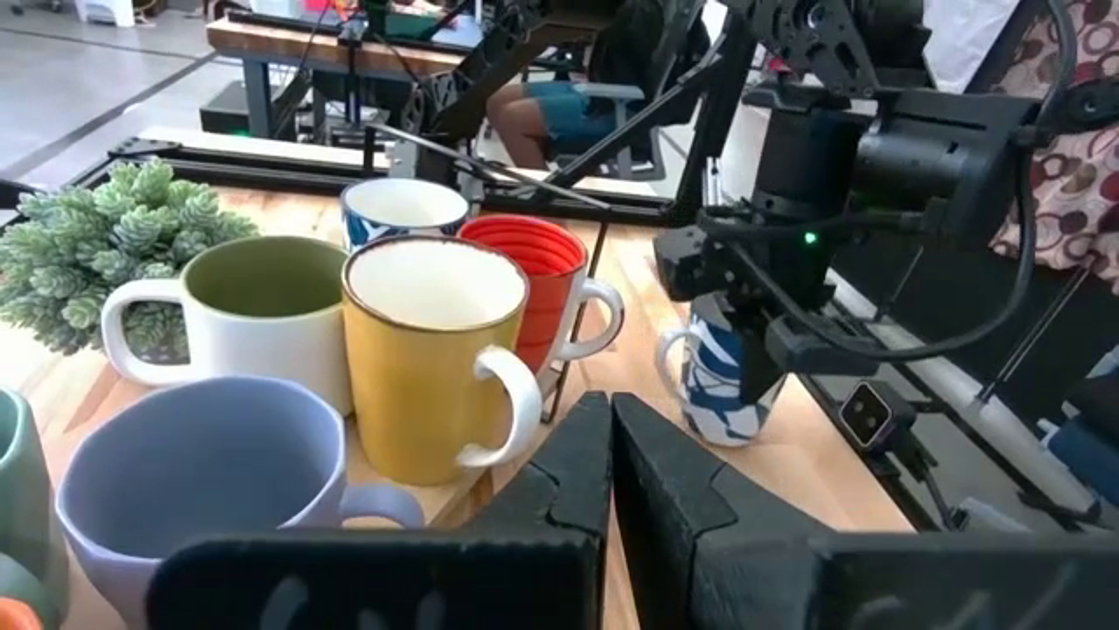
1. From end to end, how long is the yellow mug @ column 437, row 289? Report lengths in centimetres. Format: JSON
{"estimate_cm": 13.7}
2. Out of the blue-patterned white mug @ column 394, row 207 and the yellow mug @ column 437, row 289, which is closer in? Format: JSON
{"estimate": "yellow mug"}
